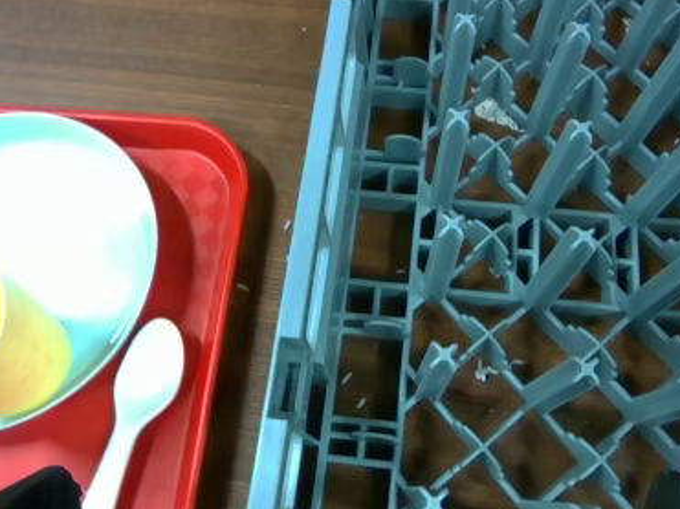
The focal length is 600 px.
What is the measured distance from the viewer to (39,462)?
29.8cm

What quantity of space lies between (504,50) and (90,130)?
25.3 centimetres

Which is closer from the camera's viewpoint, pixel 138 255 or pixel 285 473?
pixel 285 473

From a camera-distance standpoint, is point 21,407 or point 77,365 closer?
point 21,407

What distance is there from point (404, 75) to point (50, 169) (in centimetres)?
21.5

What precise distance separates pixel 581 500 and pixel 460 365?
84mm

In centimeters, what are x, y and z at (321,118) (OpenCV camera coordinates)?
(-0.7, -5.6, 24.9)

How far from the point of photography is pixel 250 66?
15.29 inches

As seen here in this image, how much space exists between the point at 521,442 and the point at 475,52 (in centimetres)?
23.6

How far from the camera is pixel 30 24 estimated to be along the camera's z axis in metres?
0.413

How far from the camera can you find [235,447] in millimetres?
297

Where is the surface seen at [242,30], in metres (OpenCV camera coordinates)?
(-0.064, -0.148, 0.401)

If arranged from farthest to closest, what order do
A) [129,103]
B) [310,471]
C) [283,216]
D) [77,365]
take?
1. [129,103]
2. [283,216]
3. [77,365]
4. [310,471]

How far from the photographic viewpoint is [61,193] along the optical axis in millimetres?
353

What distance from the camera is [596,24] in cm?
35.7

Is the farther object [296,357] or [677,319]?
[677,319]

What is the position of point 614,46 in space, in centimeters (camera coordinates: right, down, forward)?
(17.1, -12.9, 36.7)

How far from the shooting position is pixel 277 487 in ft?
0.647

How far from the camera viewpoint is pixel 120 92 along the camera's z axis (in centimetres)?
38.6

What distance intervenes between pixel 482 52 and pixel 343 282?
7.14 inches

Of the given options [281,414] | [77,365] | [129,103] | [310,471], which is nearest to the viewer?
[281,414]

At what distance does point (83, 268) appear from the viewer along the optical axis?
33.5 centimetres

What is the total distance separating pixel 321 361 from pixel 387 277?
0.085 meters
